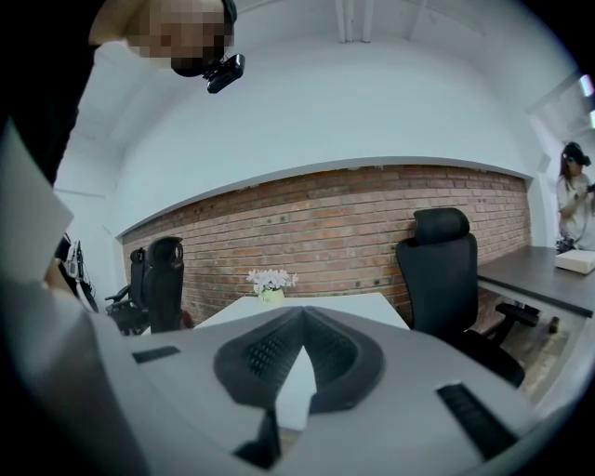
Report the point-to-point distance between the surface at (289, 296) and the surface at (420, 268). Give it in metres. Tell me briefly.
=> They're about 0.736 metres apart.
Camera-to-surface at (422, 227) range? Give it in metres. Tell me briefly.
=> Roughly 0.564 metres.
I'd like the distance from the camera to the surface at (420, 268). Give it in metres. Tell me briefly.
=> The surface at (420, 268) sits about 0.563 metres away.
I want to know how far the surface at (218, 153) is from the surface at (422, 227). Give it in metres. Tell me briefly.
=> Roughly 1.248 metres.
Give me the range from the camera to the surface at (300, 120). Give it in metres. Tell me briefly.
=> The depth is 0.659 metres.
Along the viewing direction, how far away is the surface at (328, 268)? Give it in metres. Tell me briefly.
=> It's 0.775 metres away.
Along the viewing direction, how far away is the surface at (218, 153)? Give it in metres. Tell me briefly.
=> 0.754 metres from the camera.
